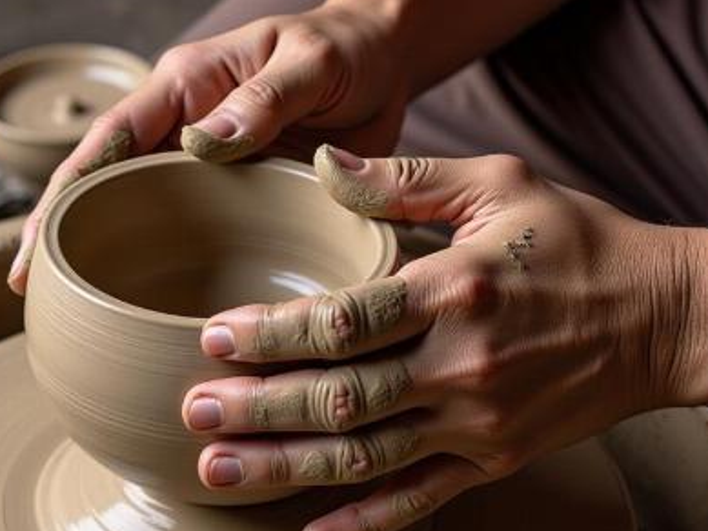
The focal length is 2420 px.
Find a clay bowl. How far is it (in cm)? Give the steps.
Location: (168, 291)
Edges: (59, 415), (299, 164)
Size in the image = √((299 − 59)² + (415 − 164)²) = 347 px
Actual size ≈ 12.2 cm
Depth = focal length × actual size ÷ size in the image = 2420 × 12.2 ÷ 347 = 85.1 cm
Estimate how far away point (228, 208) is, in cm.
86.6
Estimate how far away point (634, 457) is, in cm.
99.0
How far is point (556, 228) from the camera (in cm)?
79.9
